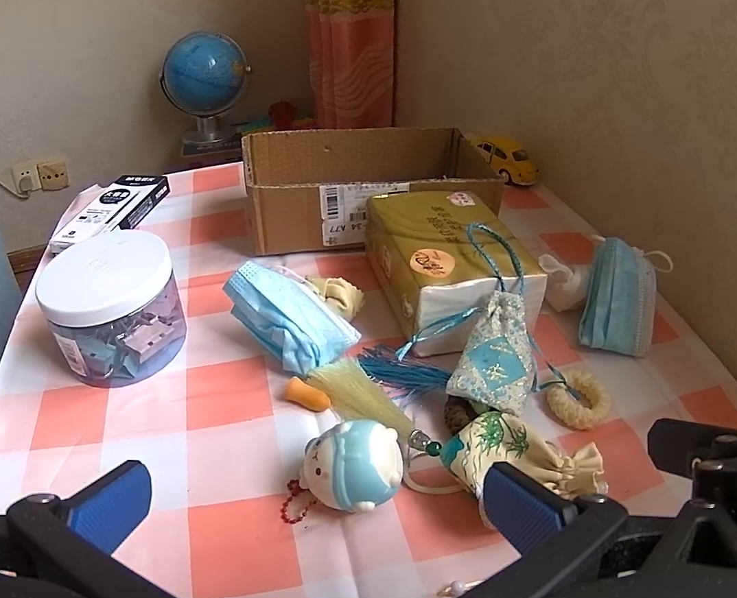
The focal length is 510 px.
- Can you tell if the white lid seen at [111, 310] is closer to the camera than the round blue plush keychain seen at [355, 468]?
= No.
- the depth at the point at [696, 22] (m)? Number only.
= 0.322
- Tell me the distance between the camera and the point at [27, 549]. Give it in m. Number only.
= 0.068
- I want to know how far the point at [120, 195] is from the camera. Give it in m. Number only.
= 0.510
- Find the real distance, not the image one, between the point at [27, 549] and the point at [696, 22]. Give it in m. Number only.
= 0.515
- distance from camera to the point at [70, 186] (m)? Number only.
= 1.284
